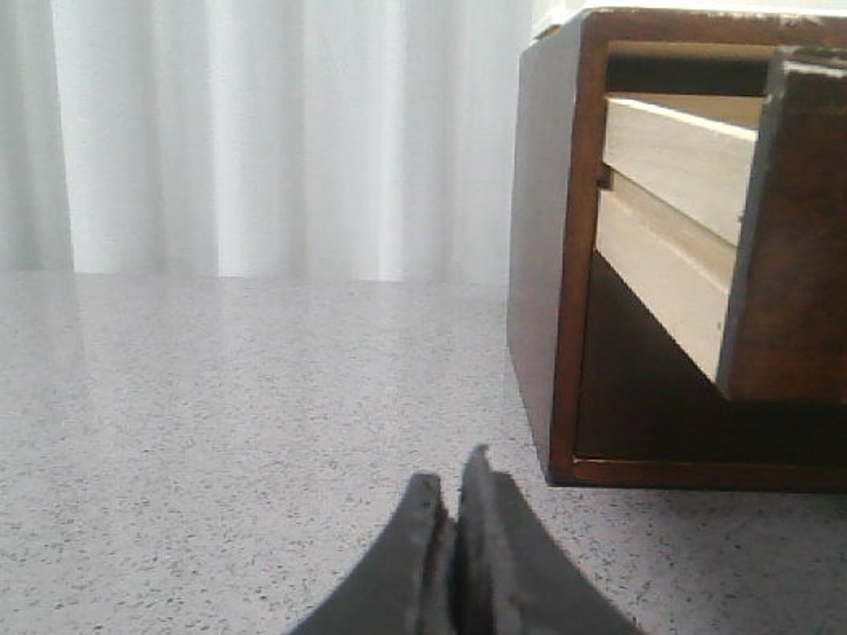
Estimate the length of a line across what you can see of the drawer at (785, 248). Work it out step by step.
Actual span ≈ 7.7 cm
Edges: (785, 50), (785, 401)
Span in pixels = 401 - 50 = 351 px
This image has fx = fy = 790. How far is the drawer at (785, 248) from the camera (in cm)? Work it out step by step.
Depth = focal length × actual span / span in pixels = 790 × 7.7 / 351 = 17.3 cm
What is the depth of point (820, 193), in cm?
17.0
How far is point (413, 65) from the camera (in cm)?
74.2
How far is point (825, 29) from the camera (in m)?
0.315
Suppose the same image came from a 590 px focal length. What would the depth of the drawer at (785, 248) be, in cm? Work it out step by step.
Depth = focal length × actual span / span in pixels = 590 × 7.7 / 351 = 12.9 cm
